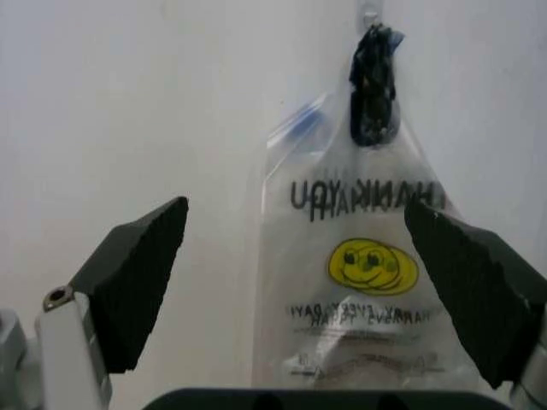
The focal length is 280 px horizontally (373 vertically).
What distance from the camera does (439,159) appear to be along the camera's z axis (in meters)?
0.468

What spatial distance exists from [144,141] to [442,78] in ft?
1.510

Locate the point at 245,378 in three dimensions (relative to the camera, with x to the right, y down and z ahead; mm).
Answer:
(-46, 225, 475)

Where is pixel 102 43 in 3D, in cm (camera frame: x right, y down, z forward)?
(-21.6, -15.3, 34.9)

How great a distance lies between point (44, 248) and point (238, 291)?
0.902 ft

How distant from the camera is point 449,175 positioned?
47.7cm

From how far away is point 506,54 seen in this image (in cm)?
45.5

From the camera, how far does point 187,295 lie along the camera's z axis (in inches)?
16.88

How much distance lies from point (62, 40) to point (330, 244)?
40.8cm

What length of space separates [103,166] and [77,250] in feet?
0.327

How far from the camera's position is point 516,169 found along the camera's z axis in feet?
1.644

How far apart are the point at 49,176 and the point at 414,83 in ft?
1.760

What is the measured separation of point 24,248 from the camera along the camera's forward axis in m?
0.376

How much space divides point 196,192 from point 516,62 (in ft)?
1.788

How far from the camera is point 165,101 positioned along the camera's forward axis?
37.4 centimetres

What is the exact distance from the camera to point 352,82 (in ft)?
1.300

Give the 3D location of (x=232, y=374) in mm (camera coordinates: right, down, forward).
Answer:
(-68, 217, 469)

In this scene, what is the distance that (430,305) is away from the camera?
0.421m
